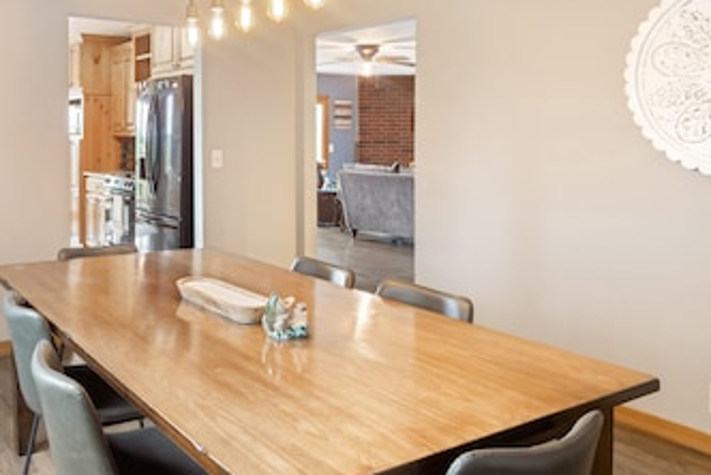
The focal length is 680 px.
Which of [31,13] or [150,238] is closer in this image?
[31,13]

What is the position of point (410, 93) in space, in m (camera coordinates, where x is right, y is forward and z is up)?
(0.94, 12.07, 2.59)

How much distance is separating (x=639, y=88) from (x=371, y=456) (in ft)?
8.10

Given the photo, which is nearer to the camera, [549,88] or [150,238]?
[549,88]

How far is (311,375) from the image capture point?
160cm

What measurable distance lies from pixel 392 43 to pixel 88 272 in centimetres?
640

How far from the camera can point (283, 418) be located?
136 centimetres

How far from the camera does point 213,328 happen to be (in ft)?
6.36

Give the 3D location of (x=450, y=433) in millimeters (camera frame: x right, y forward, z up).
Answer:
(168, 1340, -356)

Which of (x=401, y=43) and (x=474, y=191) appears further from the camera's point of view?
(x=401, y=43)

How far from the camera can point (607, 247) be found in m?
3.36

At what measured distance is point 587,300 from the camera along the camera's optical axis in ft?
11.4

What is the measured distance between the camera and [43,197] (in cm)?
385

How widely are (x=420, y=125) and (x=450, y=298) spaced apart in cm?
199

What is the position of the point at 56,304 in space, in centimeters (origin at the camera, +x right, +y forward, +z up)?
(-94, 207, -21)

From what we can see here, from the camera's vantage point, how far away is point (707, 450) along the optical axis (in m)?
3.11

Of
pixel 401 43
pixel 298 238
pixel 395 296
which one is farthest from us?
pixel 401 43

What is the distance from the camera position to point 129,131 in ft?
21.1

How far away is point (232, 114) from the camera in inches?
182

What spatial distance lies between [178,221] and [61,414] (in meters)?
3.41

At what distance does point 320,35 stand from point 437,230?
1755 mm

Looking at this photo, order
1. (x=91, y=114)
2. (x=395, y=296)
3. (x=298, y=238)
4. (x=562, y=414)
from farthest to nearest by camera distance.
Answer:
(x=91, y=114) > (x=298, y=238) > (x=395, y=296) > (x=562, y=414)

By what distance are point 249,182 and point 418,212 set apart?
4.30 feet
